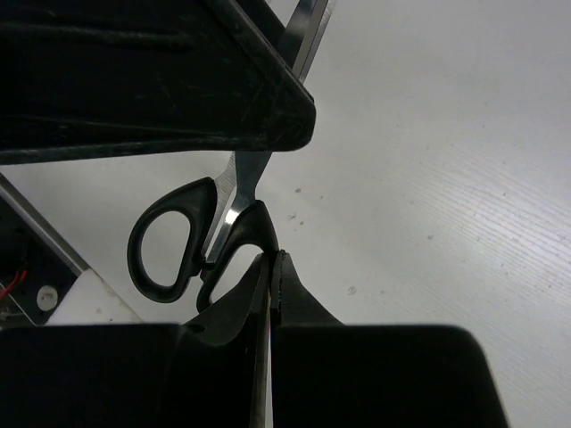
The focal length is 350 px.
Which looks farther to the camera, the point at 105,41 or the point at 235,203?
the point at 235,203

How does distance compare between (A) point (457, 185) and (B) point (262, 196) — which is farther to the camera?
(B) point (262, 196)

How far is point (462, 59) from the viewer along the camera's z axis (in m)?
0.327

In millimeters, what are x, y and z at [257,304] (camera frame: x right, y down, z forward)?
(-8, 23, 90)

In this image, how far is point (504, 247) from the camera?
0.290 meters

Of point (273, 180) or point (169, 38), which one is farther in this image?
point (273, 180)

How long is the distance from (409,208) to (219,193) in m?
0.226

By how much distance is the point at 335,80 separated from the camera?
0.358 meters

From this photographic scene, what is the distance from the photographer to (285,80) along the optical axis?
3.22 inches

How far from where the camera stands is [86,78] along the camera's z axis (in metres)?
0.072

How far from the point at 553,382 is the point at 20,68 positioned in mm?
358

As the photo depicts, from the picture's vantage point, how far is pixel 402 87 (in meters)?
0.338

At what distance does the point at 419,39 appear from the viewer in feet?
1.121

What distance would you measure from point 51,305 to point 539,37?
568mm

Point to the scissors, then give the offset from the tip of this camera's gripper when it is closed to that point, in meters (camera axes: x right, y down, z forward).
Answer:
(169, 245), offset (-0.120, 0.012, 0.227)

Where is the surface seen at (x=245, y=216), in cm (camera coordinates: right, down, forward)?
(-1.6, 0.0, 13.7)

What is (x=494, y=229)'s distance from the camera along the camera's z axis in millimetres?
295

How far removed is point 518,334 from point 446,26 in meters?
0.286
